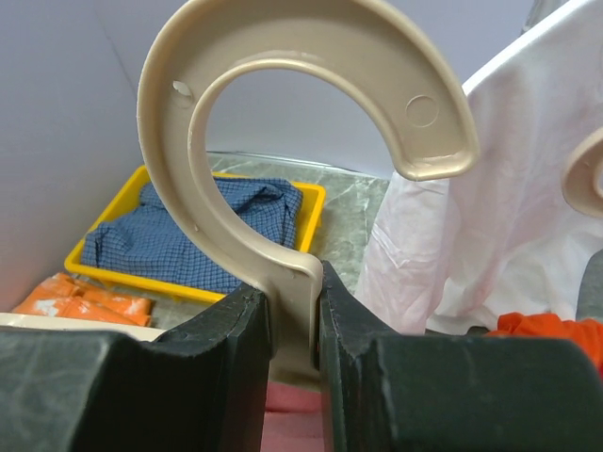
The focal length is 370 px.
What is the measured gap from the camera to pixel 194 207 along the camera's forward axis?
0.310 feet

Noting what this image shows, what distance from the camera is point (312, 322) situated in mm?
102

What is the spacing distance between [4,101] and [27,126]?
0.046 metres

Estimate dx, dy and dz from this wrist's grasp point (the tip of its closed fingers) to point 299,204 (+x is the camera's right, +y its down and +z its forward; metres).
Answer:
(-0.012, -0.052, 0.490)

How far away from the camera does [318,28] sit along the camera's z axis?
61 millimetres

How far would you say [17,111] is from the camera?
0.541 m

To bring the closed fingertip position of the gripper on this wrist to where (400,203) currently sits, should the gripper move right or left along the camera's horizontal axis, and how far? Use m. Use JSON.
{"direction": "right", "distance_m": 0.065}

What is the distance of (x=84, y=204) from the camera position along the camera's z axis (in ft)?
2.243

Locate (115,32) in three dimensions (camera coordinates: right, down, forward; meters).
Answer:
(-0.350, -0.346, 0.661)

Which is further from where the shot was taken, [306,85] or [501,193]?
[306,85]

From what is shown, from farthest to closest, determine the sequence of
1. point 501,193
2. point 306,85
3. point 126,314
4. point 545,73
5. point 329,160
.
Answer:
point 329,160 > point 306,85 > point 126,314 > point 501,193 > point 545,73

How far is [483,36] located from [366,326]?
54.9 centimetres

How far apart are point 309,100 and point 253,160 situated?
199 millimetres

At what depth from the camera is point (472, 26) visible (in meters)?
0.493

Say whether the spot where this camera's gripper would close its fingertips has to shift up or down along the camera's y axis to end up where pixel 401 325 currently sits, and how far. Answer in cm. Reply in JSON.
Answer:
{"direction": "down", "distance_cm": 6.0}

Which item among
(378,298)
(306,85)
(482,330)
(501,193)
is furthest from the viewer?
(306,85)

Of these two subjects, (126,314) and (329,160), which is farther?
(329,160)

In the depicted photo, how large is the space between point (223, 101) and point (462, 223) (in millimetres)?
559

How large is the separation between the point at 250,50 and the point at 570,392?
0.068 meters

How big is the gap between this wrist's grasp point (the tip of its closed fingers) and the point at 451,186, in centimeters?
13.5

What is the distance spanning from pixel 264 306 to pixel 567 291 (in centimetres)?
54.1

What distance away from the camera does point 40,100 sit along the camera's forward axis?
0.570 m

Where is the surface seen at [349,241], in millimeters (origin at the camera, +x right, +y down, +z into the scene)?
(68, 30, 636)

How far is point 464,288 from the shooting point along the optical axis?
0.396 meters

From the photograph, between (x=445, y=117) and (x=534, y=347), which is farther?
(x=445, y=117)

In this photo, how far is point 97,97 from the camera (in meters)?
0.674

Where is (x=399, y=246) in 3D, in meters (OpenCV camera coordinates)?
(0.063, 0.015, 0.256)
